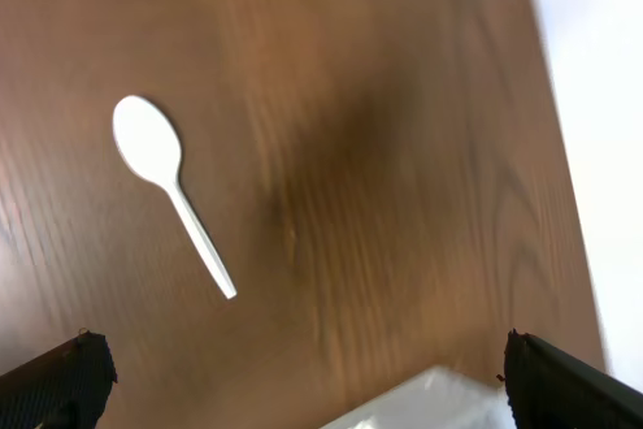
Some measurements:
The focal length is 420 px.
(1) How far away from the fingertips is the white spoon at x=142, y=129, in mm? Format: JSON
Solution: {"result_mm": 261}
